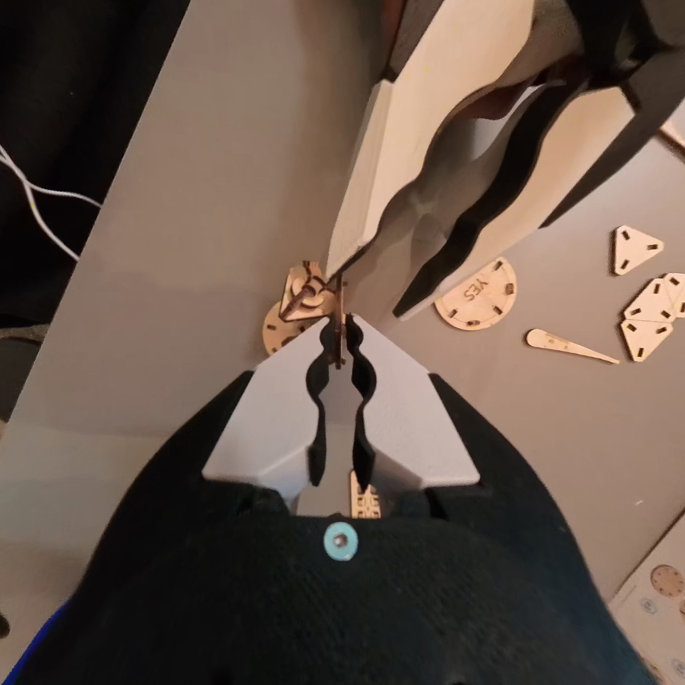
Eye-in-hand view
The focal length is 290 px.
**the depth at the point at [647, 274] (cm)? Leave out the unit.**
18.1

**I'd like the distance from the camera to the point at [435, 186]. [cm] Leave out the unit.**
18.4

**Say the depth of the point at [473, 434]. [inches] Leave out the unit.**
2.9

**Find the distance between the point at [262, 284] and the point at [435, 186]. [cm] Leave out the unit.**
13.2

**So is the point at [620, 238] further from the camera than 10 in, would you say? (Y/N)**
N

